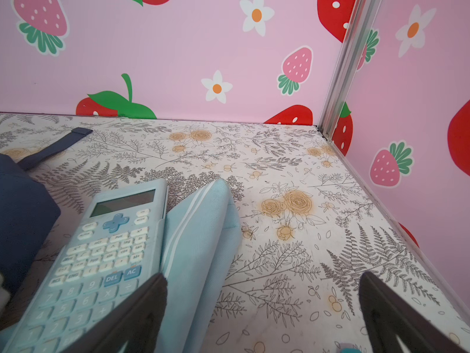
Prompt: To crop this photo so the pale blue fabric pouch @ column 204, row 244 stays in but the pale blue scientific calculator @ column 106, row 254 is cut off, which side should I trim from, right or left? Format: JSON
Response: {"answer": "left"}

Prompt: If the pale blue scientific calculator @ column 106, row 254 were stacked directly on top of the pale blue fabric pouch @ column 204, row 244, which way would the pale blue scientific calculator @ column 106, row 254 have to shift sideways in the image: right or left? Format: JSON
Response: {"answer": "right"}

